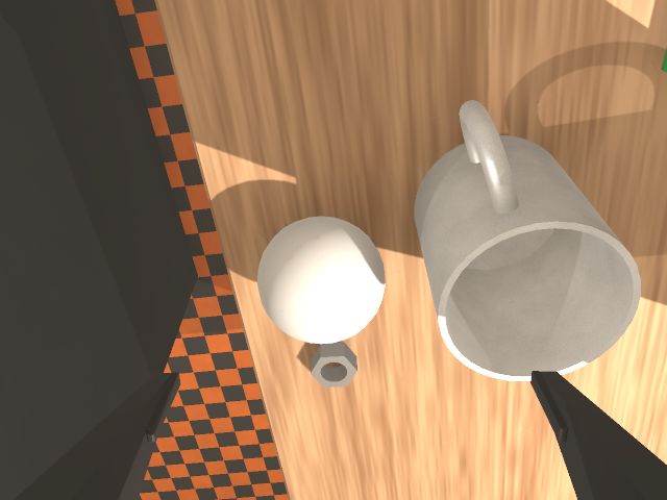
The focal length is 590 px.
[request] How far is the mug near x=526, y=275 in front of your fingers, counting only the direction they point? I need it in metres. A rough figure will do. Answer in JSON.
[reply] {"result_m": 0.16}
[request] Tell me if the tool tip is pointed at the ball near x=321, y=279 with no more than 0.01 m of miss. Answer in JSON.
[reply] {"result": false}
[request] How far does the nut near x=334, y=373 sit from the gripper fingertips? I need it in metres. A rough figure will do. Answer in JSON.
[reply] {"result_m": 0.22}
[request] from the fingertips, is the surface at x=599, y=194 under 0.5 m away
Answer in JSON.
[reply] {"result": true}
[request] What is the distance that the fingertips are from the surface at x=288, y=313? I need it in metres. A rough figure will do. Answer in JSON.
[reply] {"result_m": 0.12}
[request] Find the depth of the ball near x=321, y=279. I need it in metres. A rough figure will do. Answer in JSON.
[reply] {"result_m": 0.28}
